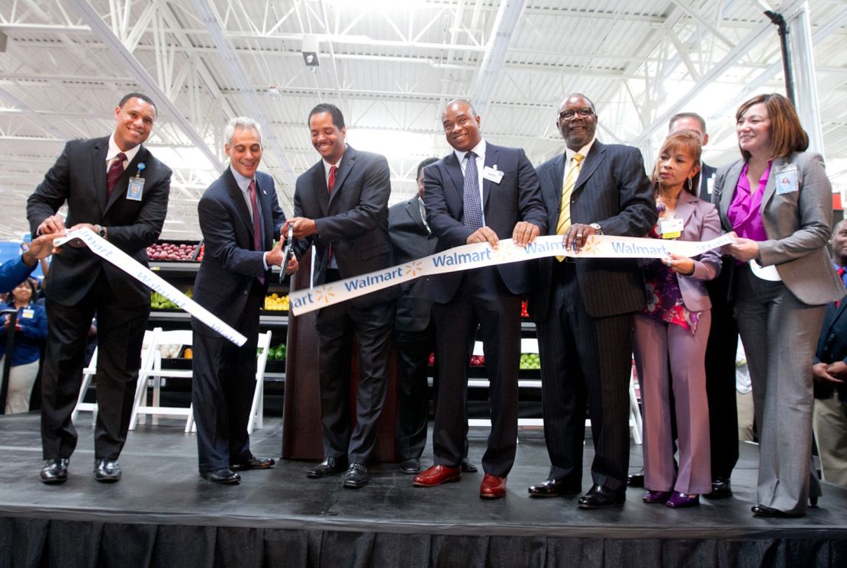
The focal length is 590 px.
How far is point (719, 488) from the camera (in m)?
2.662
